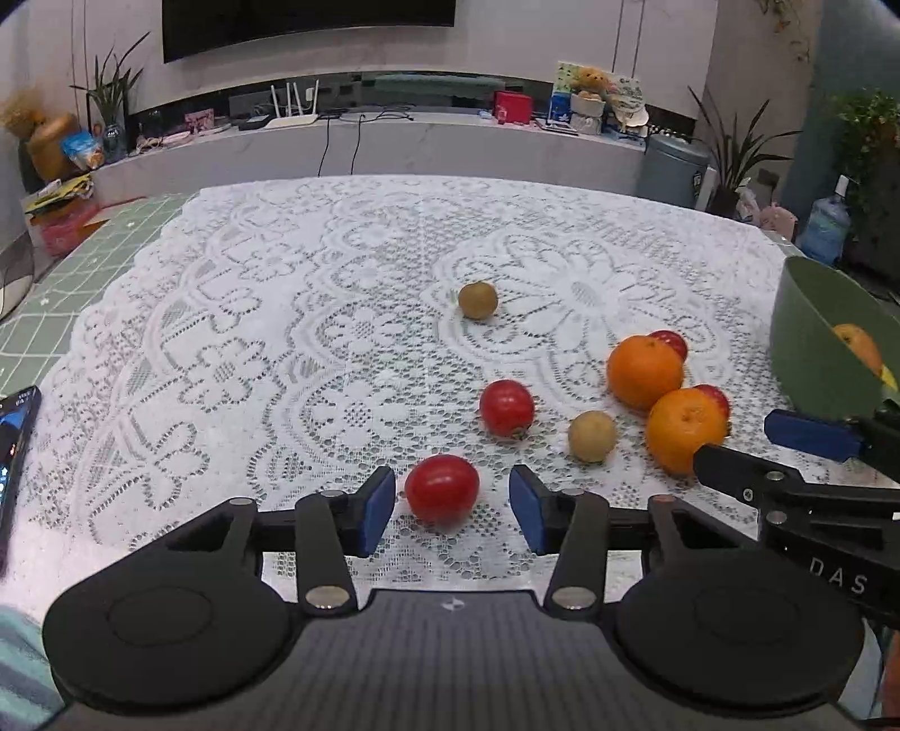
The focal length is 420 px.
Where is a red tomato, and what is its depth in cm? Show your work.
Pixel: (442, 490)
Edge pixels: (440, 526), (443, 453)
Span in the image = sqrt((443 - 440)^2 + (526 - 453)^2) = 73 px
True span ≈ 3.2 cm
Distance from the camera = focal length * true span / span in the image = 420 * 3.2 / 73 = 18.4 cm
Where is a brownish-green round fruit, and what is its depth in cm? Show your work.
Pixel: (478, 301)
Edge pixels: (459, 307), (498, 296)
Span in the image = sqrt((498 - 459)^2 + (307 - 296)^2) = 41 px
True span ≈ 2.8 cm
Distance from the camera = focal length * true span / span in the image = 420 * 2.8 / 41 = 28.7 cm
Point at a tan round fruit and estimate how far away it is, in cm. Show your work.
Pixel: (591, 436)
Edge pixels: (593, 410), (593, 463)
Span in the image = 463 - 410 = 53 px
True span ≈ 2.7 cm
Distance from the camera = focal length * true span / span in the image = 420 * 2.7 / 53 = 21.4 cm
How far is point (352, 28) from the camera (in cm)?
120.9
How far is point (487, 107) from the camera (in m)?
1.541
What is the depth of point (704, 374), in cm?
27.1
